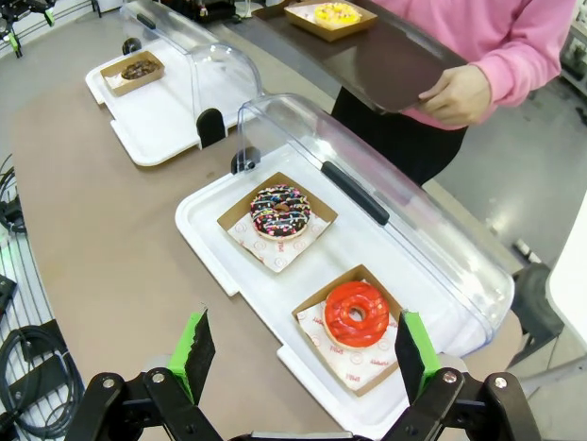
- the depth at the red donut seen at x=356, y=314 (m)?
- 0.449 metres
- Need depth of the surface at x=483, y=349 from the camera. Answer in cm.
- 45.5 centimetres
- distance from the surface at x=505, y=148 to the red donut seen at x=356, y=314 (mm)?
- 2336 millimetres
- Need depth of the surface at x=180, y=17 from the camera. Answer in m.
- 0.597 metres
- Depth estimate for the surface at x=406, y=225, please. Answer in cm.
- 33.3 centimetres
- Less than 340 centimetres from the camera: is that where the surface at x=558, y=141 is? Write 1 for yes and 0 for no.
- 1
